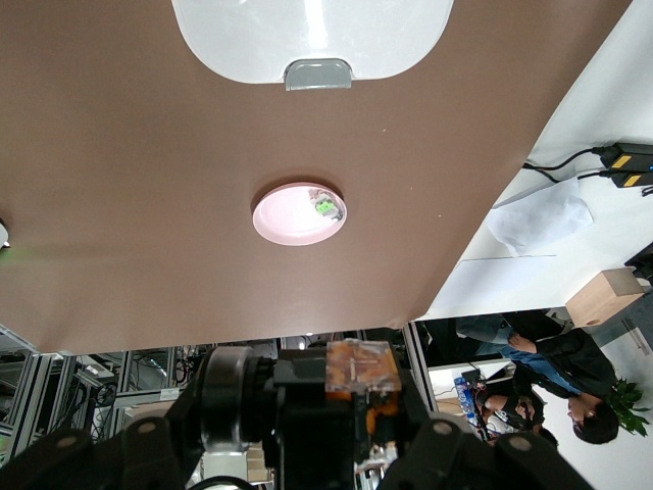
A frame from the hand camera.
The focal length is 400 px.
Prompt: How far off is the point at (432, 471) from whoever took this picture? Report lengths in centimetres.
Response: About 8.8cm.

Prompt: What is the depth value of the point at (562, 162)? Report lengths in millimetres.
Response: About 770mm.

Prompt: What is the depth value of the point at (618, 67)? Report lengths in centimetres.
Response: About 60.2cm.

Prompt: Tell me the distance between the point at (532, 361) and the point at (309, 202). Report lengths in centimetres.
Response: About 205.7cm.

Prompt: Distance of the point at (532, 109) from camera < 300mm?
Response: No.

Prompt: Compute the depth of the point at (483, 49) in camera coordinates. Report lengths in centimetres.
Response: About 53.8cm.

